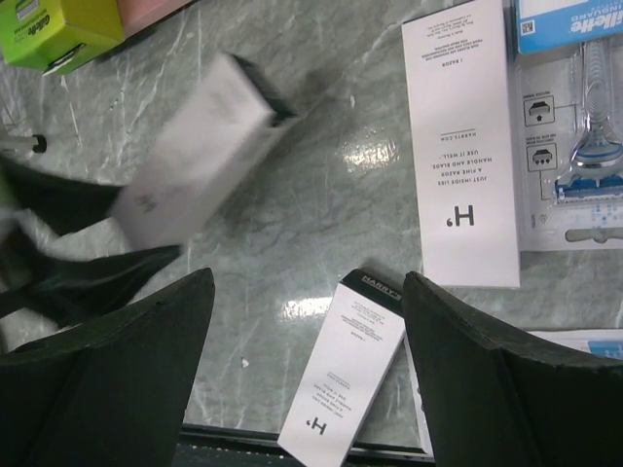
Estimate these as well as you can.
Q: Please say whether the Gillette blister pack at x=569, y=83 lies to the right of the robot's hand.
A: Yep
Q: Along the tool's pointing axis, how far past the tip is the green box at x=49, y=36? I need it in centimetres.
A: Roughly 24.1cm.
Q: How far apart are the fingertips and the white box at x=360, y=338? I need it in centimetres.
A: Something like 14.3cm.
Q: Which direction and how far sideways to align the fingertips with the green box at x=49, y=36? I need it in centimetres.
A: From here, 22.0cm to the left.
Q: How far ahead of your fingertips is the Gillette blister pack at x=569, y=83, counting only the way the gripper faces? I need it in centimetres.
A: 13.0cm more.
